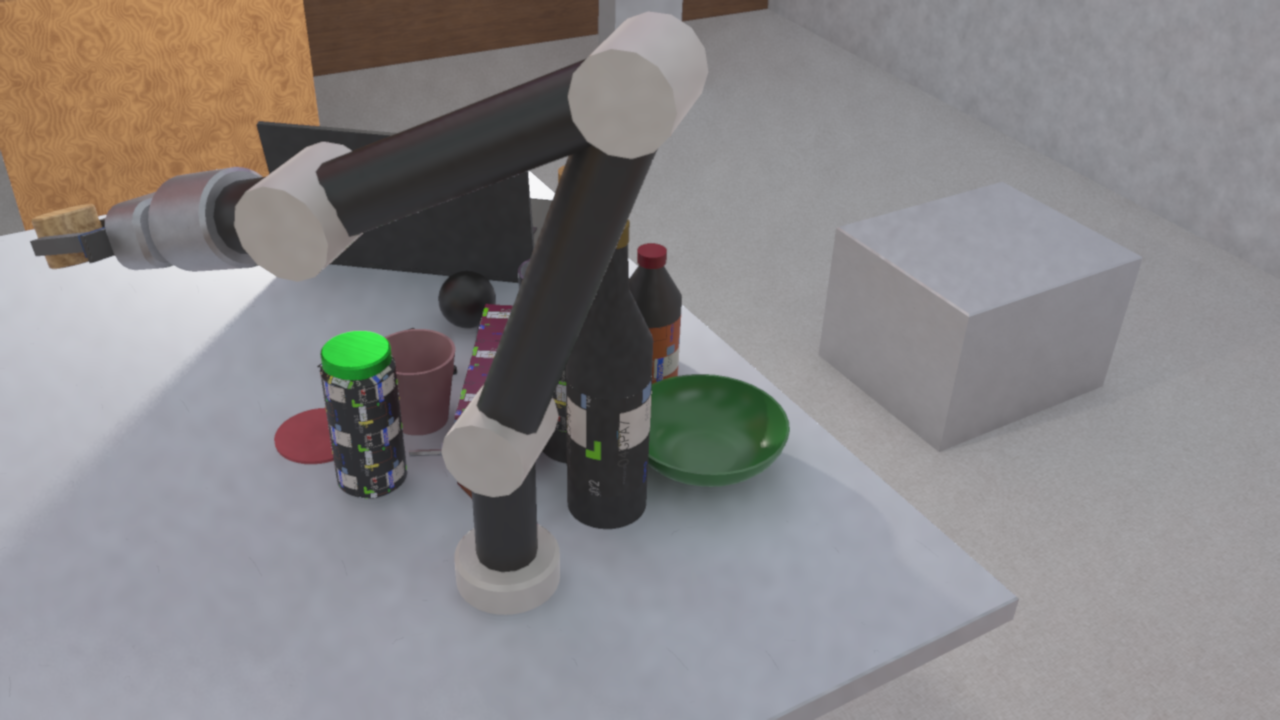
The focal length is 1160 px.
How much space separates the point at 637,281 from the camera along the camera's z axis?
1165 millimetres

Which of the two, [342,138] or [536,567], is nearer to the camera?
[536,567]

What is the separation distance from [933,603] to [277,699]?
21.77 inches

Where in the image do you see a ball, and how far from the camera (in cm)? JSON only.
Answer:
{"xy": [465, 298], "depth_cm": 131.3}

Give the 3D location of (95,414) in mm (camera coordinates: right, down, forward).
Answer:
(-563, 56, 1203)

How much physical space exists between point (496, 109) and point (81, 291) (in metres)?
0.889

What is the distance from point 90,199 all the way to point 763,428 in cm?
163.5

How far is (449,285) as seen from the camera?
1.321m

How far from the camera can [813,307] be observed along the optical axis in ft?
10.255

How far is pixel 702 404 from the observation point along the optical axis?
121.7 cm

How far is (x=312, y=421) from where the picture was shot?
119.7 cm

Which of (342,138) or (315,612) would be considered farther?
(342,138)

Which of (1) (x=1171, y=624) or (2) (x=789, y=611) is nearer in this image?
(2) (x=789, y=611)

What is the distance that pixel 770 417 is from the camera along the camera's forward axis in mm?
1183

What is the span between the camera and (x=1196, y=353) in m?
2.992

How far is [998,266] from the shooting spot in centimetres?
258.8

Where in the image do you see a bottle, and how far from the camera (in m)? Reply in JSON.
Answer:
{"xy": [609, 404], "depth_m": 1.000}

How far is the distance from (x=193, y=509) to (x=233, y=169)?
0.401 meters

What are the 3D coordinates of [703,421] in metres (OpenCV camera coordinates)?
(0.066, 0.064, 1.210)
